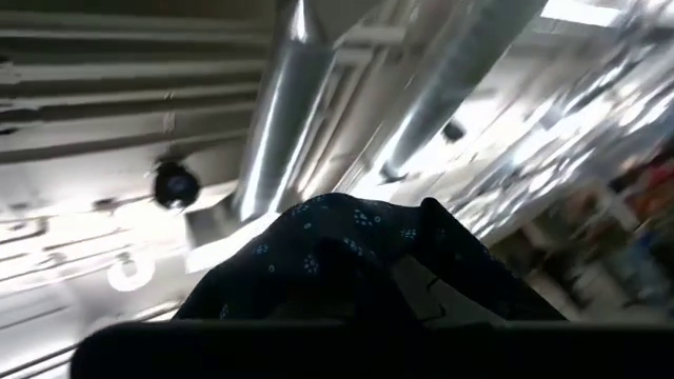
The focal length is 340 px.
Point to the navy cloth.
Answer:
(348, 253)

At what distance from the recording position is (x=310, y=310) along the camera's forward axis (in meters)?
0.060

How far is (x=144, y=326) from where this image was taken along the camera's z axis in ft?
0.115

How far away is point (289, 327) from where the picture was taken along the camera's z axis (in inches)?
1.37

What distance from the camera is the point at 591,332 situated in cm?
3.5

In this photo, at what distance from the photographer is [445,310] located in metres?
0.060
